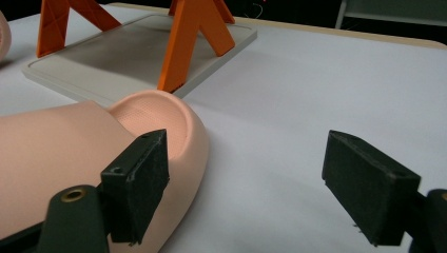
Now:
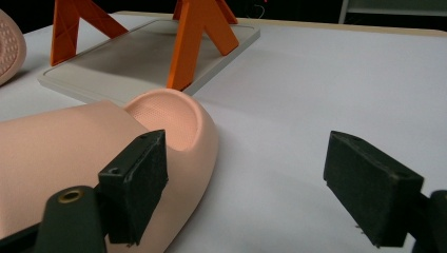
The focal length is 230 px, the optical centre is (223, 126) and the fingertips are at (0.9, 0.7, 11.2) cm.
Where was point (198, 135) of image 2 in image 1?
[188, 141]
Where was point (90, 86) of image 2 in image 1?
[77, 82]
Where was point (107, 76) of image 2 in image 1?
[96, 72]
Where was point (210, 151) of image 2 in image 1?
[200, 158]
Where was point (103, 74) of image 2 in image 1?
[93, 69]
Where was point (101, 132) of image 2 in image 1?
[82, 137]
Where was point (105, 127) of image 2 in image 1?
[87, 131]
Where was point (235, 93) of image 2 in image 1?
[229, 96]
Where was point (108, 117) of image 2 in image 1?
[90, 121]
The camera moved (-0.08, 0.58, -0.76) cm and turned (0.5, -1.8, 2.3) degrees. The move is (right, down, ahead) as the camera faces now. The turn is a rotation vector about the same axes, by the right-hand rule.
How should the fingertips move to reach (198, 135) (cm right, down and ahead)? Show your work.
In image 1: (188, 141)
Lens distortion: small
With the camera's turn undone = (188, 141) rotated by (-0.5, 1.8, -2.3) degrees = (196, 144)
Shift in y = 144 - 135 = 9 px, too small to triangulate
Depth ~ 15.2 cm
Right of the camera = (x - centre x) * depth / focal length = (198 - 223) * 15.2 / 230 = -1.7 cm
Down from the camera = (y - centre y) * depth / focal length = (135 - 126) * 15.2 / 230 = 0.6 cm
Offset = (right, down, depth) - fingertips = (-1.7, 0.6, 15.2) - (0.9, 0.7, 11.2) = (-2.6, -0.1, 4.0) cm
Would the fingertips close on that exact spot? no
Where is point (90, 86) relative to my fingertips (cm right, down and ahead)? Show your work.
In image 1: (77, 82)
Lens distortion: small
With the camera's turn undone = (77, 82) rotated by (-0.5, 1.8, -2.3) degrees = (86, 91)
Shift in y = 91 - 86 = 5 px, too small to triangulate
Depth ~ 28.1 cm
Right of the camera ~ -16.4 cm
Down from the camera ~ -4.9 cm
Offset = (right, down, depth) - fingertips = (-16.4, -4.9, 28.1) - (0.9, 0.7, 11.2) = (-17.3, -5.6, 16.9) cm
Would the fingertips close on that exact spot? no
